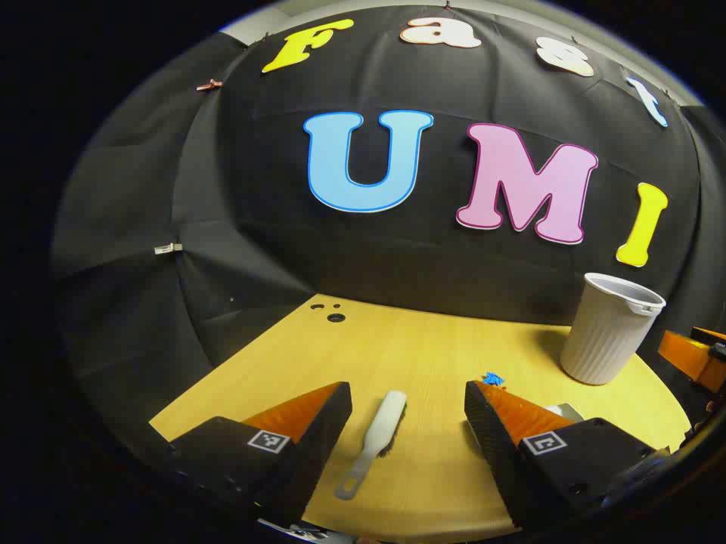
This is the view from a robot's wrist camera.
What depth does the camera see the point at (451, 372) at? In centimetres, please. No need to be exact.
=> About 46 cm from the camera.
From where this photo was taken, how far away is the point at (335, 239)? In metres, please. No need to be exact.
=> Close to 0.70 m.
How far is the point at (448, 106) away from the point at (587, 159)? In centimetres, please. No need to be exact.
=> Somewhere around 40 cm.
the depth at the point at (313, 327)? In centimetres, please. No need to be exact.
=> Roughly 64 cm from the viewpoint.
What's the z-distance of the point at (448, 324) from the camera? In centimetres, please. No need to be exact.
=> I'd estimate 66 cm.
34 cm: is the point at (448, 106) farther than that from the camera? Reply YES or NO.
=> YES
